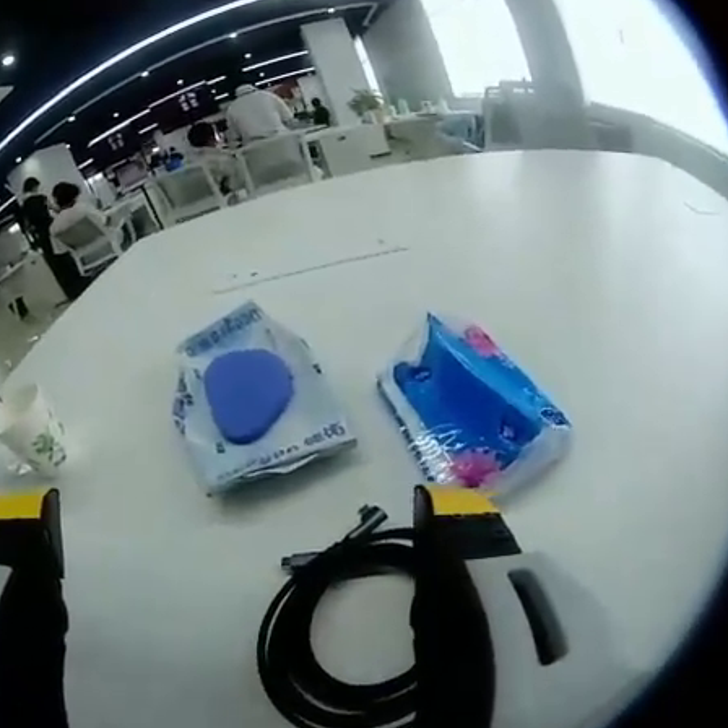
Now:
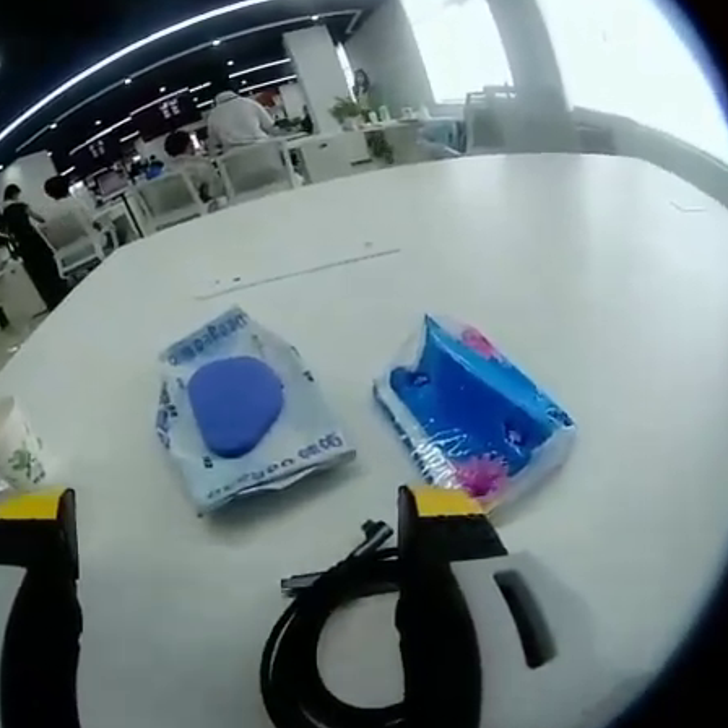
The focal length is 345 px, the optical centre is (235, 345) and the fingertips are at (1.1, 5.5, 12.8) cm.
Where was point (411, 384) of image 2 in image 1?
[413, 378]
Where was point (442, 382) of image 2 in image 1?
[443, 378]
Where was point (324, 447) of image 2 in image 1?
[327, 436]
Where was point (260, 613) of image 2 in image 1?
[261, 589]
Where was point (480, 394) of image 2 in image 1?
[477, 391]
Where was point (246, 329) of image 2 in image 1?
[260, 322]
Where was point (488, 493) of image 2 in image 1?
[480, 485]
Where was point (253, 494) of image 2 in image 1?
[260, 478]
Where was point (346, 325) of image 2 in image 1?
[356, 320]
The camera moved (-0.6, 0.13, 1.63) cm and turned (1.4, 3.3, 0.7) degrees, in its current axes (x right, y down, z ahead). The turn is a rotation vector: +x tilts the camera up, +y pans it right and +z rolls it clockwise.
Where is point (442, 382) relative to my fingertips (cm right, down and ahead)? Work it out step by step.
Match in image 1: (443, 378)
Lens distortion: large, but it mostly cancels out here
With the camera's turn undone = (443, 378) rotated by (-1.4, -3.3, -0.7) degrees = (418, 383)
Disparity in x = 418 - 442 = -24 px
Pixels from centre = 418 - 235 = 183 px
Depth = (focal length · move right - pixels from centre · move ahead) / disparity = (345 · (-0.6) - 183 · 1.63) / (-24) = (-207 - 298.29) / (-24) = -505.29 / (-24) = 21.1 cm
Right of the camera ≈ 14.7 cm
Down from the camera ≈ 2.6 cm
Offset = (right, down, depth) - fingertips = (14.7, 2.6, 21.1) - (1.1, 5.5, 12.8) = (13.6, -2.9, 8.3) cm
If I closed now, would that point be between the fingertips? no
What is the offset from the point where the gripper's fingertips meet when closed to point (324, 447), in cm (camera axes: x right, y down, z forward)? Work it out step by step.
Match in image 1: (327, 436)
Lens distortion: small
With the camera's turn undone = (327, 436) rotated by (-1.4, -3.3, -0.7) degrees = (308, 443)
Disparity in x = 308 - 324 = -16 px
Pixels from centre = 308 - 235 = 73 px
Depth = (focal length · move right - pixels from centre · move ahead) / disparity = (345 · (-0.6) - 73 · 1.63) / (-16) = (-207 - 118.99) / (-16) = -325.99 / (-16) = 20.4 cm
Right of the camera ≈ 5.6 cm
Down from the camera ≈ 6.4 cm
Offset = (right, down, depth) - fingertips = (5.6, 6.4, 20.4) - (1.1, 5.5, 12.8) = (4.5, 0.9, 7.6) cm
If I closed now, would that point be between the fingertips? no
